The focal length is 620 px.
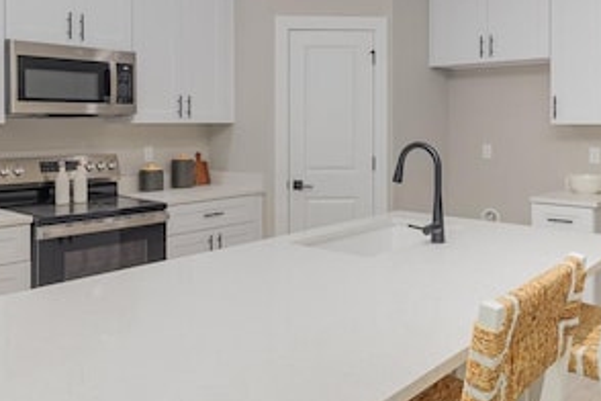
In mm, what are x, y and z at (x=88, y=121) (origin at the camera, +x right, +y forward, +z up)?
(-1362, 4065, 521)

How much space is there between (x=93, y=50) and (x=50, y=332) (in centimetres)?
263

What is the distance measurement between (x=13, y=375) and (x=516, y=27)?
3.93m

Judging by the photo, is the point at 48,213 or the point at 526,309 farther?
the point at 48,213

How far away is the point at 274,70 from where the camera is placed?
4291 mm

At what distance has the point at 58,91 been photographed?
3.53 meters

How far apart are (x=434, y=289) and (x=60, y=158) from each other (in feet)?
9.57

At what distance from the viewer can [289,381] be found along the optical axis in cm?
114

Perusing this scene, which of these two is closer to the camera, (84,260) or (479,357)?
(479,357)

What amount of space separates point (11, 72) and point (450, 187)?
3259 mm

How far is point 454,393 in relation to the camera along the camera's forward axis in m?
1.49

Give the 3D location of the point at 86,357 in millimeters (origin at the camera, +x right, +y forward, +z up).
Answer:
(-411, 1271, -296)

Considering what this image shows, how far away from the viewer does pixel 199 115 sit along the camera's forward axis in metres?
4.35

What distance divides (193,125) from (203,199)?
905 millimetres

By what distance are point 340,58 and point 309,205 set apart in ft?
3.47

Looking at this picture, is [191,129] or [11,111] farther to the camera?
[191,129]

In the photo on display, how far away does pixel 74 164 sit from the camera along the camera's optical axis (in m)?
3.93

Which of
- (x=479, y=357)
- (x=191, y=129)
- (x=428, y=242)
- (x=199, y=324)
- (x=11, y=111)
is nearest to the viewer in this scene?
(x=479, y=357)

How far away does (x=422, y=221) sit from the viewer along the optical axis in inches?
103

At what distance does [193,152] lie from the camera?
185 inches

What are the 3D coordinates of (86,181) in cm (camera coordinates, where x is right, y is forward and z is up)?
(-131, 391, 13)

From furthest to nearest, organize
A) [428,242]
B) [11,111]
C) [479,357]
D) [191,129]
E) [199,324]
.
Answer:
1. [191,129]
2. [11,111]
3. [428,242]
4. [199,324]
5. [479,357]

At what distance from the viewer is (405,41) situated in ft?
14.5
